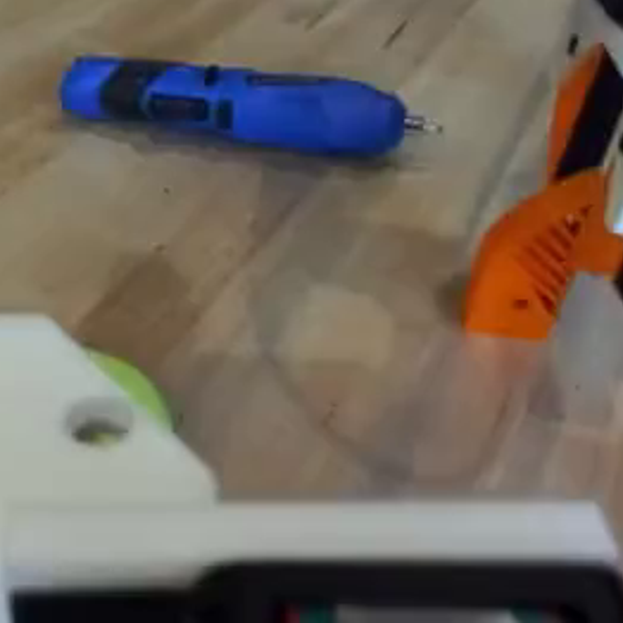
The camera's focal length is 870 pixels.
[INFO] the blue electric screwdriver real width: 43 mm
[INFO] the blue electric screwdriver estimated length: 234 mm
[INFO] camera depth of the blue electric screwdriver: 500 mm
